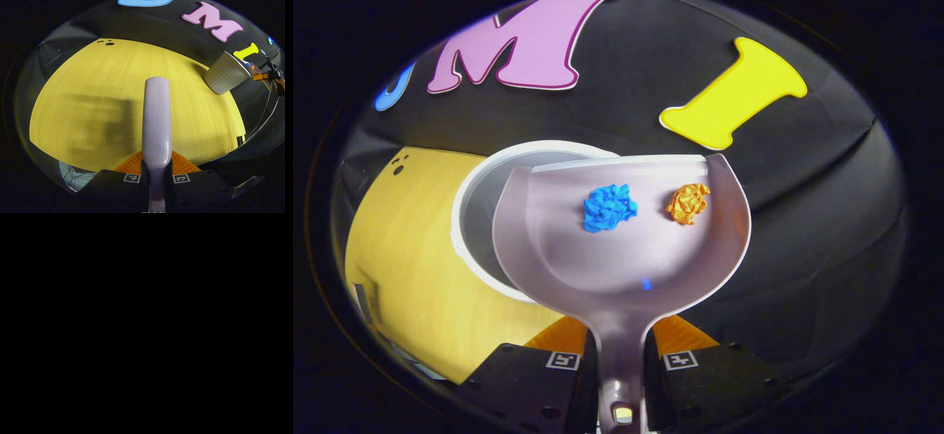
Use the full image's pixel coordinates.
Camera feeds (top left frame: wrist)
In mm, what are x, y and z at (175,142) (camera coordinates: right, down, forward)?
(81, 104, 213)

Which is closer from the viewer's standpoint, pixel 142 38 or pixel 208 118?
pixel 208 118

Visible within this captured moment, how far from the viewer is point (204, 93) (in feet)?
1.146

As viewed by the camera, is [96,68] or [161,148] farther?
[96,68]

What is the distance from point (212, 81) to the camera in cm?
35.9

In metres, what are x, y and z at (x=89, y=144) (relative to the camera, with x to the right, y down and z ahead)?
(-0.117, 0.092, 0.166)

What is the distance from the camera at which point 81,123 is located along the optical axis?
0.184 metres

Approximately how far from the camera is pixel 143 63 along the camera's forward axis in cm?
34.9

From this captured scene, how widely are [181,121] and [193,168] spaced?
0.623 ft

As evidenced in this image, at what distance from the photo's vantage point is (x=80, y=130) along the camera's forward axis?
0.177 m

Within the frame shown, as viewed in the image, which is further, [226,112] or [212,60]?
[212,60]

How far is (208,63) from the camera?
1.681 feet

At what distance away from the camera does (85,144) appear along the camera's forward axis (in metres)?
0.164

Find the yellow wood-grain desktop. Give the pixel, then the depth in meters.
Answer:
(90, 97), 0.222 meters

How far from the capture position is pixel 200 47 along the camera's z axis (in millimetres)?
403

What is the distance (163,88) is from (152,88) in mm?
15

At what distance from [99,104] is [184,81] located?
1.072 ft

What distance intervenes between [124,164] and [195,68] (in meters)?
0.593
